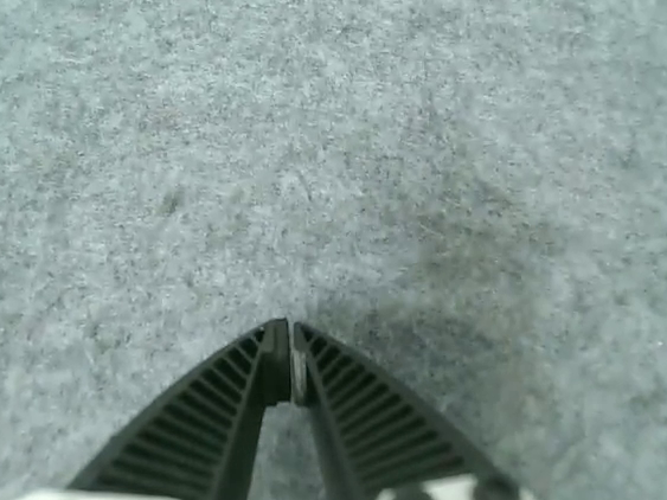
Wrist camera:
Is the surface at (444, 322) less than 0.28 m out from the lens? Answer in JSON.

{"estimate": true}

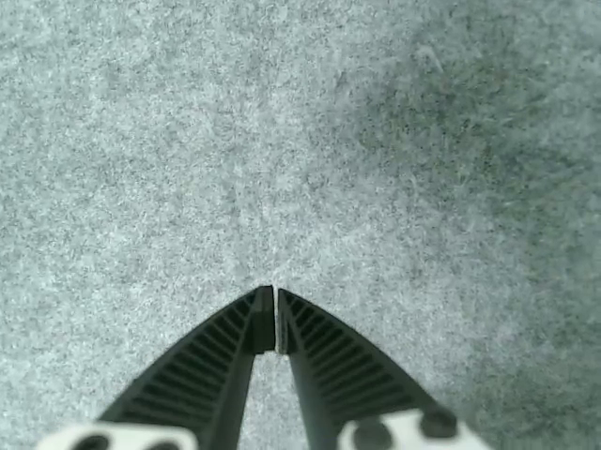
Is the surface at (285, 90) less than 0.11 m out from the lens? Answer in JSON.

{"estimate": false}

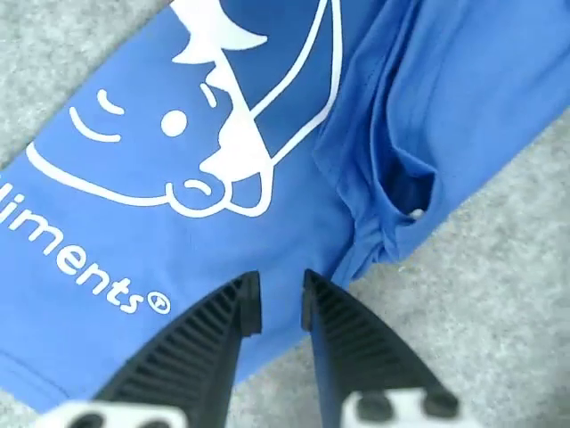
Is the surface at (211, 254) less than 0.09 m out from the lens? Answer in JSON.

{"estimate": false}

